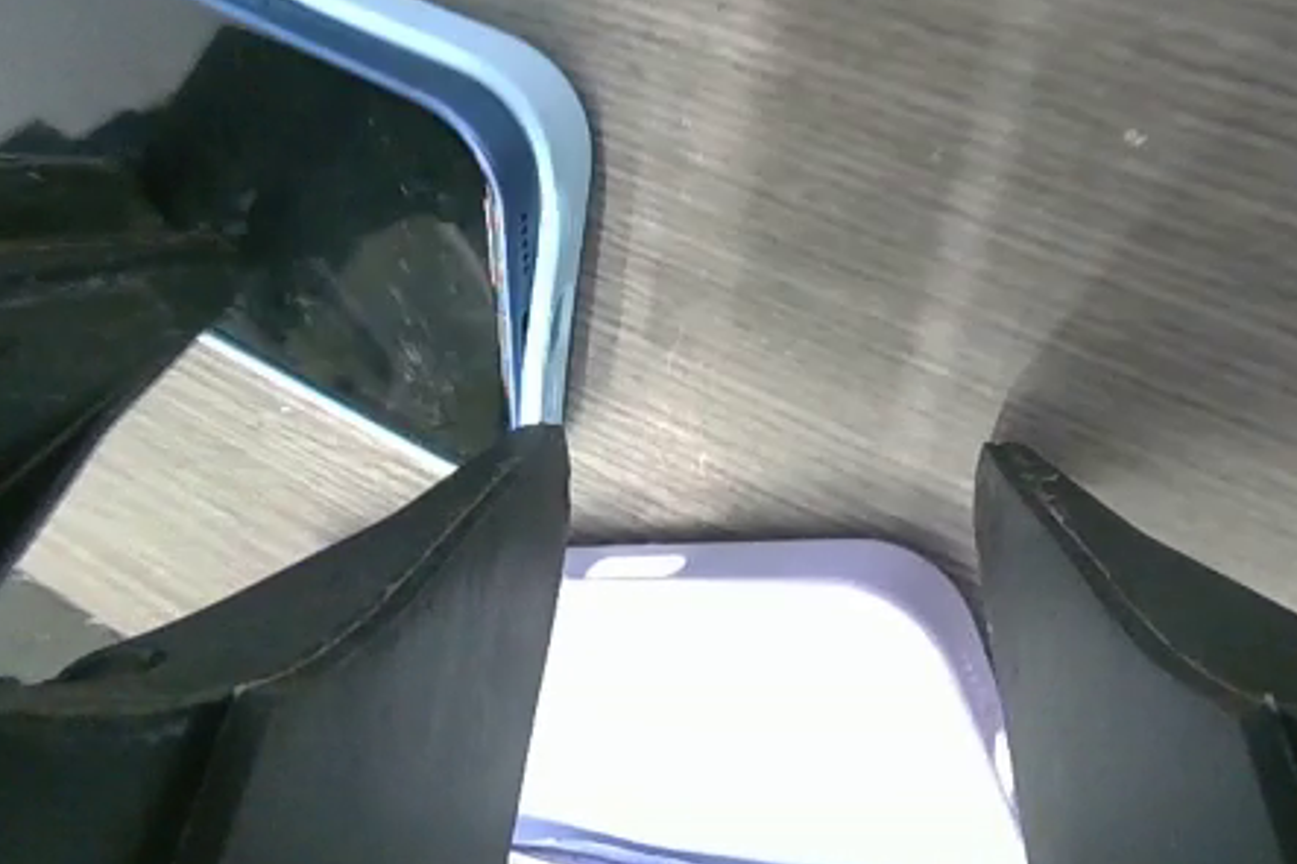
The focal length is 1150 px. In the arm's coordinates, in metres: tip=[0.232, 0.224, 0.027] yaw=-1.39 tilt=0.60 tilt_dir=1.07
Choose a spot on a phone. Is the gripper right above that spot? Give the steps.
Phone: pixel (390, 150)
Spot straight below the gripper: (818, 410)
Offset right in the image ≈ -0.057 m
Offset up in the image ≈ 0.033 m
Image right, in the arm's axes = (cos(yaw), sin(yaw)) = (cos(-1.39), sin(-1.39)) = (0.180, -0.984)
Image up, in the arm's axes = (-sin(yaw), cos(yaw)) = (0.984, 0.180)
Move = offset right · image right + offset up · image up = -0.057 · (0.180, -0.984) + 0.033 · (0.984, 0.180) = (0.022, 0.062) m
Target = tip + move = (0.232, 0.224) + (0.022, 0.062) = (0.254, 0.286) m
Length of the move = √(0.022² + 0.062²) = 0.066 m
Lined up (within 0.02 m)? 0.066 ≥ 0.02, so no
